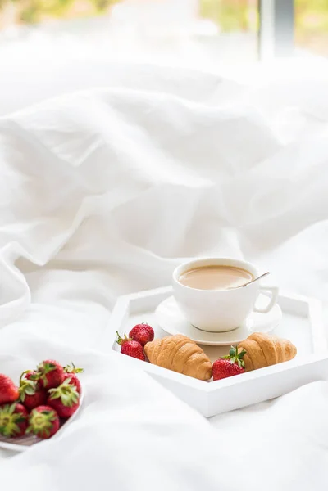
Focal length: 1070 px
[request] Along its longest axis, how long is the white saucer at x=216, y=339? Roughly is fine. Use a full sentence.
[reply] The longest measurement of the white saucer at x=216, y=339 is around 15 centimeters.
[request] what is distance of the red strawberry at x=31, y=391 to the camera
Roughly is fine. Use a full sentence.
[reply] The camera depth at the red strawberry at x=31, y=391 is 117 centimeters.
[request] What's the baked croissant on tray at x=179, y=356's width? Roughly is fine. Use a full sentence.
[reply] Edge to edge, the baked croissant on tray at x=179, y=356 spans 4 centimeters.
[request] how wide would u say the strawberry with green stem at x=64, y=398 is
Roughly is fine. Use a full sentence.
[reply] The width across the strawberry with green stem at x=64, y=398 works out to 3 centimeters.
